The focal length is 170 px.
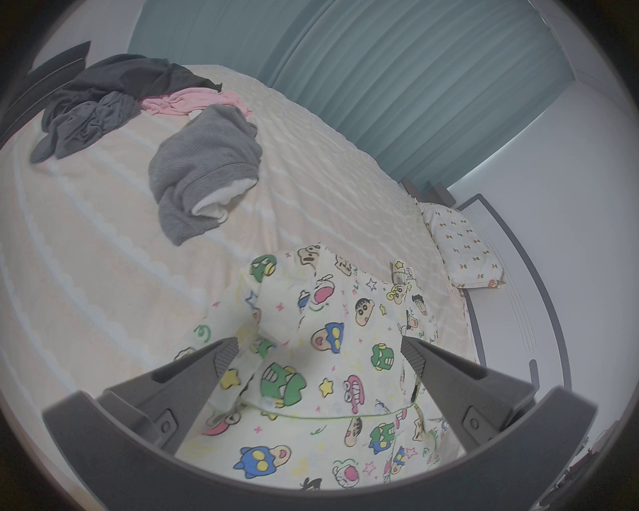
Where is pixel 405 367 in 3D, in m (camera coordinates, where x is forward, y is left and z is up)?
(0.257, -0.158, -0.203)

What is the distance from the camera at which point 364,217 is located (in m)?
0.461

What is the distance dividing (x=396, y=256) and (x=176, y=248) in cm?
48.7

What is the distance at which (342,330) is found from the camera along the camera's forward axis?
22.3cm

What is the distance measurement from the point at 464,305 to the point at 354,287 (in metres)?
0.819

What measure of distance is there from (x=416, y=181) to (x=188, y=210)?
1.744 m

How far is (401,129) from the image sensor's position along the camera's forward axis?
105.9 cm

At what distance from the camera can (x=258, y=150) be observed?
0.262m

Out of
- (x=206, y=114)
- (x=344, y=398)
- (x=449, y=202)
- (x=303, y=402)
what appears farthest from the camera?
(x=449, y=202)

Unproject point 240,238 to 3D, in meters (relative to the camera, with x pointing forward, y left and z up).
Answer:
(0.218, 0.104, 0.023)

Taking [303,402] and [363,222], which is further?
[363,222]

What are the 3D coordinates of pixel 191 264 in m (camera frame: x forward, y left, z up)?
(0.166, 0.142, -0.010)

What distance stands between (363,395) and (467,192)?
5.444 feet

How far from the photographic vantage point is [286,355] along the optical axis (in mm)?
175

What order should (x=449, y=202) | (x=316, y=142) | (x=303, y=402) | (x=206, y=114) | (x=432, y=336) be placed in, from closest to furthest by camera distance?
(x=303, y=402)
(x=206, y=114)
(x=432, y=336)
(x=316, y=142)
(x=449, y=202)

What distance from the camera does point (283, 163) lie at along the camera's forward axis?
36.9 centimetres

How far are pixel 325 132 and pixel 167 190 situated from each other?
2.657ft

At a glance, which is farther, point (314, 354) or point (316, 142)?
point (316, 142)

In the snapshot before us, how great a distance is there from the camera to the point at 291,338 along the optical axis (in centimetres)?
18.0

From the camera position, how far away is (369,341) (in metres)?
0.249

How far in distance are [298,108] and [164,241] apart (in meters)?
0.958

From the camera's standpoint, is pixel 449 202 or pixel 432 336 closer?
pixel 432 336

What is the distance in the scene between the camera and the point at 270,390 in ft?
0.474
